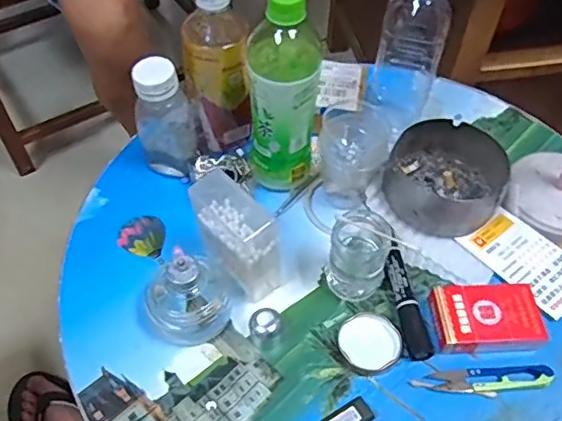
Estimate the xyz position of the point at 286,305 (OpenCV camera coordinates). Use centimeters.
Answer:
(0.5, 8.9, 52.2)

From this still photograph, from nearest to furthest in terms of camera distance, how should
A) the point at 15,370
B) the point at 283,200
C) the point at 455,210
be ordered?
the point at 455,210, the point at 283,200, the point at 15,370

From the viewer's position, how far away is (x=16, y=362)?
1062mm

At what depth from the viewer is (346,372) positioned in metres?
0.48

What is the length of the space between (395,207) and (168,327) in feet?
0.84

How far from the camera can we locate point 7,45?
158.0cm

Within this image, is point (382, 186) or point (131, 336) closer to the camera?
point (131, 336)

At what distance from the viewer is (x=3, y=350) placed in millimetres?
1057

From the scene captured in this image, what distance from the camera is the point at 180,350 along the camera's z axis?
0.49m

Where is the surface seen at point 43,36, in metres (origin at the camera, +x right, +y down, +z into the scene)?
(-0.668, -0.489, 1.585)

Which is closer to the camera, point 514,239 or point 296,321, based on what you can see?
point 296,321

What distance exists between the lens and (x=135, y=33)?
83.4 cm

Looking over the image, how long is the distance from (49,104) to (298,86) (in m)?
1.09

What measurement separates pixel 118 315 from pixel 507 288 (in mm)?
353

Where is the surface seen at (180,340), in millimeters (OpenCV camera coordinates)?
(-89, 116, 492)

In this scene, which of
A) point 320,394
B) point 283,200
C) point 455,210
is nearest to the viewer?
point 320,394

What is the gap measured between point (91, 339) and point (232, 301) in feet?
0.43

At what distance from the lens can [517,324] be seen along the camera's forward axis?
1.584ft

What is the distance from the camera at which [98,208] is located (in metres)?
0.58

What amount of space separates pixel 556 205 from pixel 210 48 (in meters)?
0.38

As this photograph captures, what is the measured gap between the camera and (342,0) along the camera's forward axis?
1.42 meters

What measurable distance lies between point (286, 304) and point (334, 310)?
45 millimetres

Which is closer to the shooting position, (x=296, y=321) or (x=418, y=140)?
(x=296, y=321)
